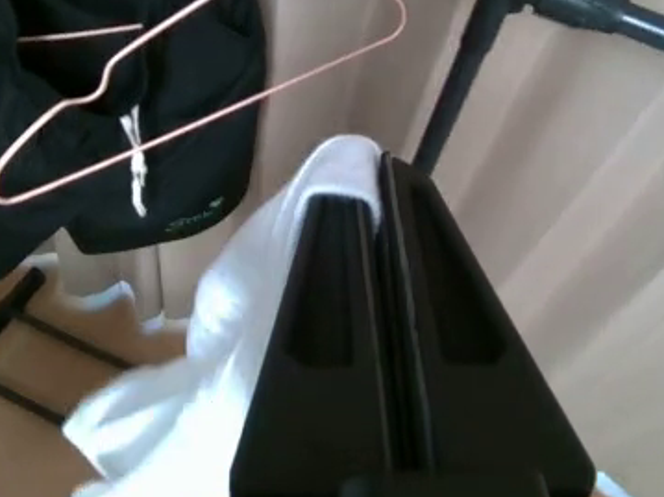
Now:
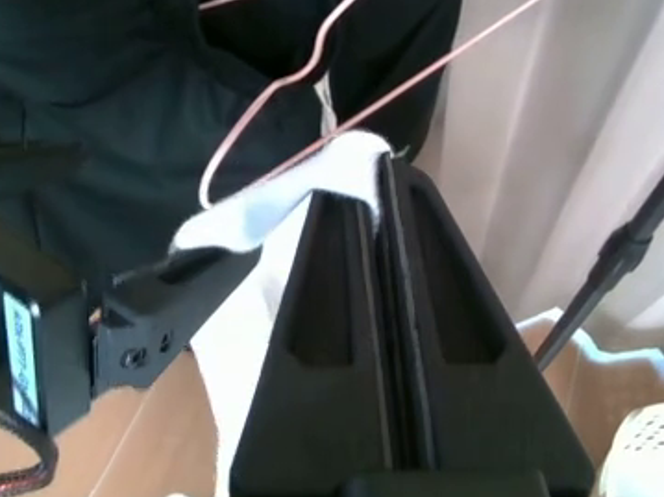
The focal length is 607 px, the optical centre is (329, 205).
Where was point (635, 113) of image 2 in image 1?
hidden
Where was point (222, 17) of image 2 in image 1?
[51, 55]
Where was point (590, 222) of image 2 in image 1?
hidden
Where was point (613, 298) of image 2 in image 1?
hidden
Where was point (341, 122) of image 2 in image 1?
[150, 160]
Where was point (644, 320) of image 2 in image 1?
hidden
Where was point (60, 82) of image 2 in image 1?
out of view
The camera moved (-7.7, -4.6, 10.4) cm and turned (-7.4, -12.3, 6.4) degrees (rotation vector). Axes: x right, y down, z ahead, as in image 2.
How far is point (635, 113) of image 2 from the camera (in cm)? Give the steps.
In image 1: hidden, so can't triangulate
Depth by eye: about 71.6 cm
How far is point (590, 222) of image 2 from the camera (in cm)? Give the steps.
In image 1: hidden, so can't triangulate
Depth by eye: about 94.5 cm
